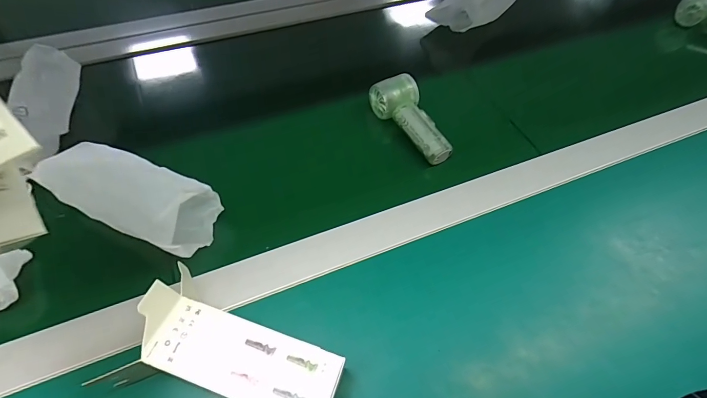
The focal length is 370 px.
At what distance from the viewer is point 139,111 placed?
0.63 m

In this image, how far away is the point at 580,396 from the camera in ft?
0.91

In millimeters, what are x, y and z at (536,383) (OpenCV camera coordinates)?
(139, 140, 282)

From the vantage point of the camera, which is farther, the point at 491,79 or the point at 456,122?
the point at 491,79

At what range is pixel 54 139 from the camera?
0.39m

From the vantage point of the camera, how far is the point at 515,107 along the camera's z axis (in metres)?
1.08

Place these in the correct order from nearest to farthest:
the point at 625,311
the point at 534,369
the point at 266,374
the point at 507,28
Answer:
the point at 266,374 < the point at 534,369 < the point at 625,311 < the point at 507,28

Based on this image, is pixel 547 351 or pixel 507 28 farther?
pixel 507 28

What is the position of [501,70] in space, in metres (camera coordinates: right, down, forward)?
(0.422, -0.366, 1.064)

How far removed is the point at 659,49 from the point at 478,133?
0.39m

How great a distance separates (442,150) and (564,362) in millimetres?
215

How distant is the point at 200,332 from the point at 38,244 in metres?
0.21

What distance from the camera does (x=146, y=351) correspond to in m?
0.24

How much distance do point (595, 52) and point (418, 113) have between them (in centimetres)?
61.2

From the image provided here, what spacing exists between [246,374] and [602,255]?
0.33 m

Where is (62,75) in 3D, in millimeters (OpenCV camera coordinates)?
(-318, -135, 408)

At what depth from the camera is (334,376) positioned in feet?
0.78

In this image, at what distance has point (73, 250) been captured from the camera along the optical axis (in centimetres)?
35.9

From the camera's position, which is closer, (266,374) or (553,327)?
(266,374)

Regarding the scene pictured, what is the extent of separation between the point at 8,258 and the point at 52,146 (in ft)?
0.43

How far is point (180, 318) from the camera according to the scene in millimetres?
252

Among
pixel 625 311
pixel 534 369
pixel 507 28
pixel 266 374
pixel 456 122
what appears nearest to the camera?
pixel 266 374

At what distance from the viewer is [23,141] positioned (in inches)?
6.34
